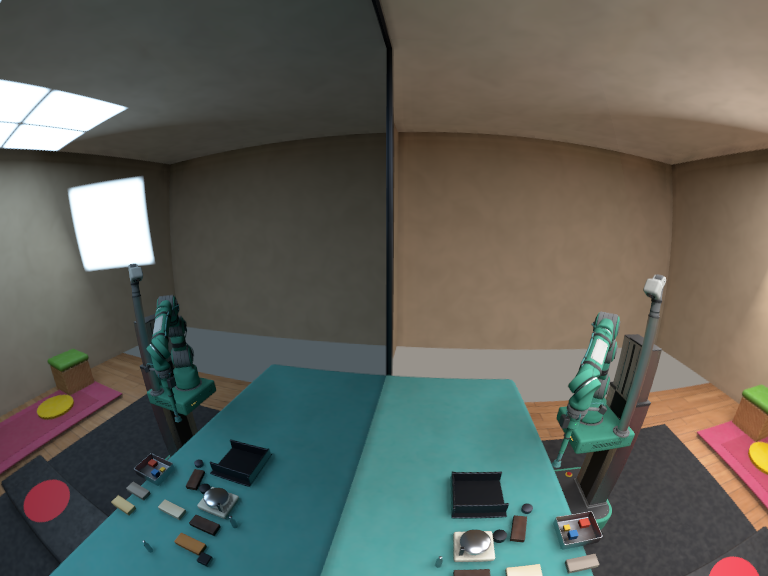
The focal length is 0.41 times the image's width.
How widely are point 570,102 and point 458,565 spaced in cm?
341.0

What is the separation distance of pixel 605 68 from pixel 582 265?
2.943m

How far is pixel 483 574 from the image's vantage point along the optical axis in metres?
0.620

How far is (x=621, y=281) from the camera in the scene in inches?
149.94

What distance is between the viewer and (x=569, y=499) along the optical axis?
131.5cm

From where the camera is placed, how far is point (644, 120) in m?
2.155

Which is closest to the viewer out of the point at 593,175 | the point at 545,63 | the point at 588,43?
the point at 588,43

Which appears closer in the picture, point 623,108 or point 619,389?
point 619,389

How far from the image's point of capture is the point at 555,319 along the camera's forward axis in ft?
13.395

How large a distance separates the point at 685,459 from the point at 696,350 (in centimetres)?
237.4

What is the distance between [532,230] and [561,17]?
3.056 m

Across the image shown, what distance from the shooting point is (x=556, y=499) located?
2.896 feet

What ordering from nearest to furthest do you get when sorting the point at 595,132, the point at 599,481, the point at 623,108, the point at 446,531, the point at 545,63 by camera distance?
the point at 446,531 → the point at 599,481 → the point at 545,63 → the point at 623,108 → the point at 595,132

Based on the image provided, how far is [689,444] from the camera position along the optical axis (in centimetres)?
165.9

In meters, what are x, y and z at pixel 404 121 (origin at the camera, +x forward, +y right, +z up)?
(3.434, 0.246, 1.994)

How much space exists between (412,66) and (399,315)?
10.398 ft

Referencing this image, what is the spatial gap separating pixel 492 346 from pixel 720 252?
3642 millimetres

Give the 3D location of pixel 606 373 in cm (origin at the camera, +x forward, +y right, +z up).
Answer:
(112.6, 98.4, -37.8)

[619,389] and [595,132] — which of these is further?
[595,132]

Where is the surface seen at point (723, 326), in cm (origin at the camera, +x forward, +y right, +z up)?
(235.1, 435.3, -49.4)

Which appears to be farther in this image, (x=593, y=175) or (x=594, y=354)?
(x=593, y=175)

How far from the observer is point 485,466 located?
1.132 metres

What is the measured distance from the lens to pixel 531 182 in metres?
3.772
